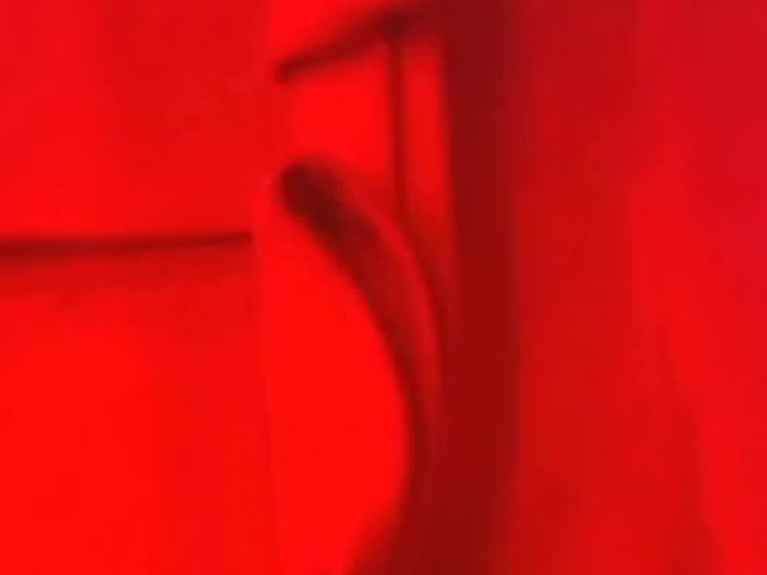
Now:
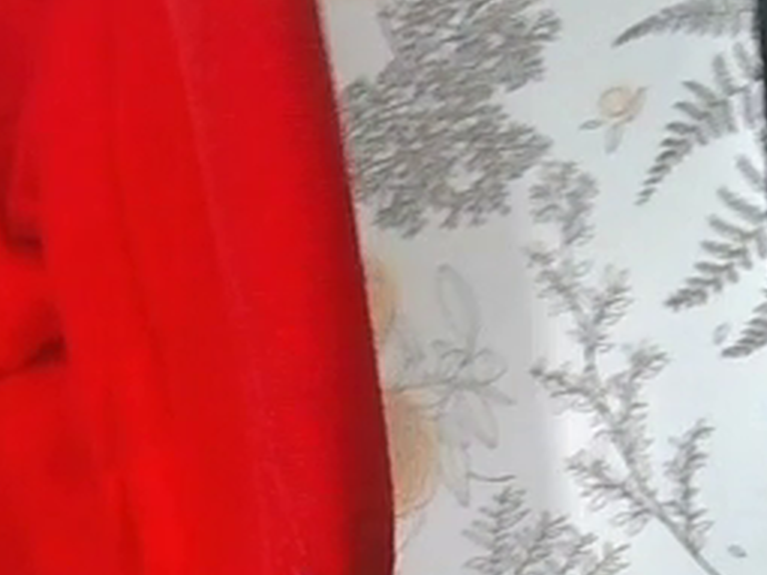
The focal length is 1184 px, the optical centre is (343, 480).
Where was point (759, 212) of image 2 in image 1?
out of view
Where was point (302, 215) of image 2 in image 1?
moved
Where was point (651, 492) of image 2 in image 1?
out of view
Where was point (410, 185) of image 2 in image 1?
out of view
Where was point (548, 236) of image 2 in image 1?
out of view
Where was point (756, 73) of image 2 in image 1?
out of view
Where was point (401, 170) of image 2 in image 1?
out of view
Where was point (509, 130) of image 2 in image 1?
out of view
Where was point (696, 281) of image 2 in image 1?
out of view
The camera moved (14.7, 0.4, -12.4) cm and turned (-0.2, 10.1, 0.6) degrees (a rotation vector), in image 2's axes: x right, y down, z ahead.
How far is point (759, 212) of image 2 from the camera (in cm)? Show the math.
Same point in image 1: out of view, so can't triangulate
Depth by eye ≈ 31.2 cm
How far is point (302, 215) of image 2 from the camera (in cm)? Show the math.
Same point in image 1: it moved, so can't triangulate
Depth by eye ≈ 14.7 cm
